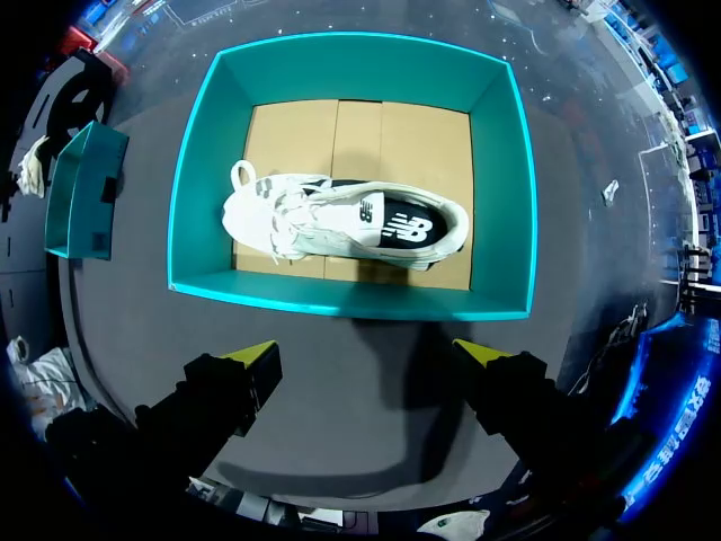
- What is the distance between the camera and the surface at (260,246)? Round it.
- approx. 10 in
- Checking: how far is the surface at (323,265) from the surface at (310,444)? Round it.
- approx. 13 in
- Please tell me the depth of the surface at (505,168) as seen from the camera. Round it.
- approx. 9 in
